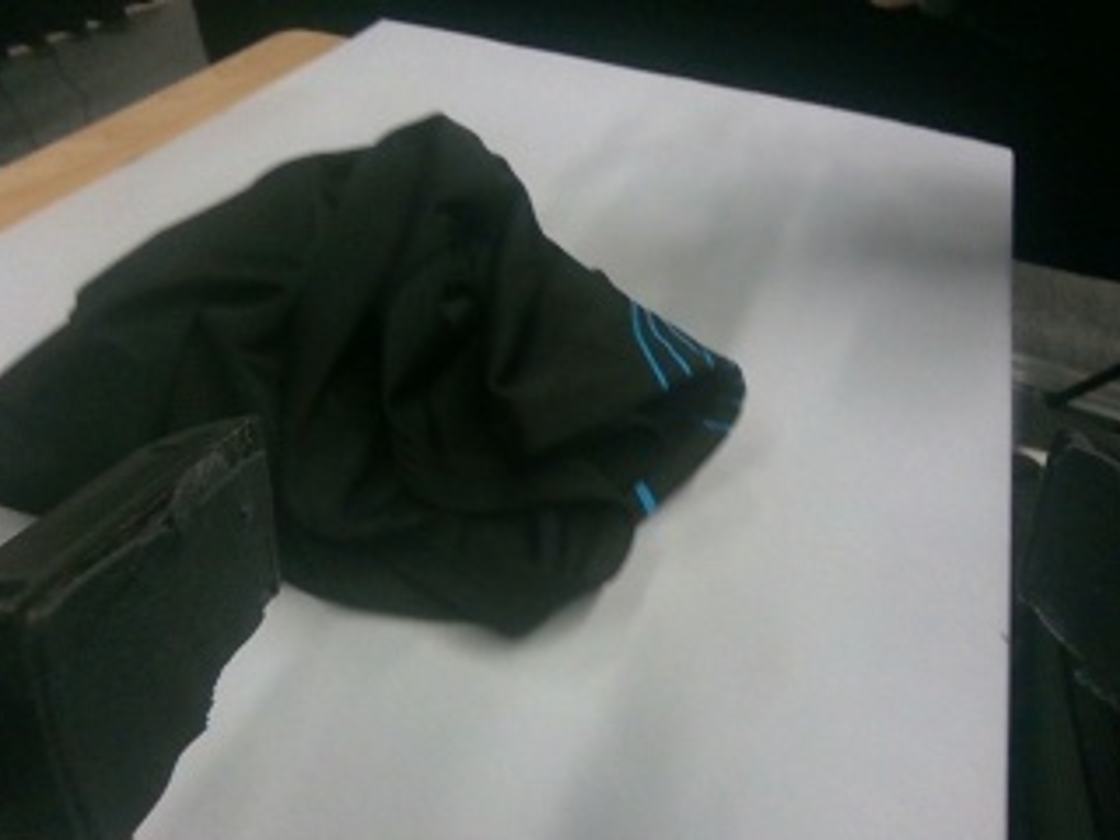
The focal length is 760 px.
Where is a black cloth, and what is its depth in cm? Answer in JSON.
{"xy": [488, 407], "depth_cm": 26.0}
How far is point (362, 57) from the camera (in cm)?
56.6
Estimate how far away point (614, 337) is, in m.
0.278
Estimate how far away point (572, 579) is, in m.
0.244
